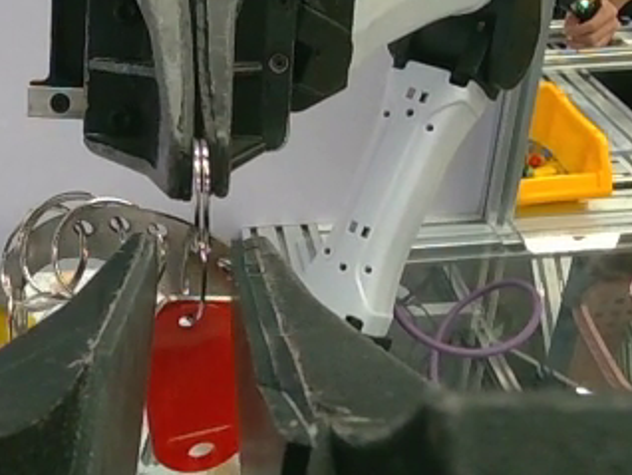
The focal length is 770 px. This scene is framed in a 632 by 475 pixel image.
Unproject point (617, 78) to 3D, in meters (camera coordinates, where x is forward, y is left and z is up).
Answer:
(1.401, -0.520, 0.280)

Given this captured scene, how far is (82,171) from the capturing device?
2.705ft

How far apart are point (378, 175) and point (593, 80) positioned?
84.7 cm

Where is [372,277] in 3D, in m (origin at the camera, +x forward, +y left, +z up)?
(0.557, -0.038, -0.027)

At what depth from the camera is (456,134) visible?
555mm

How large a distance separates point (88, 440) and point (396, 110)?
1.659 ft

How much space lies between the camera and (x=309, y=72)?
0.342 m

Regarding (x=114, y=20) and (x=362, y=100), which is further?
(x=362, y=100)

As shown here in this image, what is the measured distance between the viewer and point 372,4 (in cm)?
40.9

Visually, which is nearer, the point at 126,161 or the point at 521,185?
the point at 126,161

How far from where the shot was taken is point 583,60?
1320mm

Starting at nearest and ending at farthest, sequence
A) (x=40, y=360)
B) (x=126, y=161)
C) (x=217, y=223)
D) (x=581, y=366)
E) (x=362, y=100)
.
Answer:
(x=40, y=360) < (x=126, y=161) < (x=581, y=366) < (x=362, y=100) < (x=217, y=223)

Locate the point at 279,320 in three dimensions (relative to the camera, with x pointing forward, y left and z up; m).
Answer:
(0.100, 0.005, -0.010)

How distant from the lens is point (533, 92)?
840 millimetres

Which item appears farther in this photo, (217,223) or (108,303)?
(217,223)

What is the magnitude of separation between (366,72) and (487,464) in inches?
32.25

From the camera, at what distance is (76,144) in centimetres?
80.4

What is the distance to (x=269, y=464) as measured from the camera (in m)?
0.080

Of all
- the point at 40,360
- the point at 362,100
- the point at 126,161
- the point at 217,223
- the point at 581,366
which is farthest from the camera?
the point at 217,223

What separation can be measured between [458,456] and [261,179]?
2.806ft

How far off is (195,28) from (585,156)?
0.894 meters

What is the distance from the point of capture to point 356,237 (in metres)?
0.563
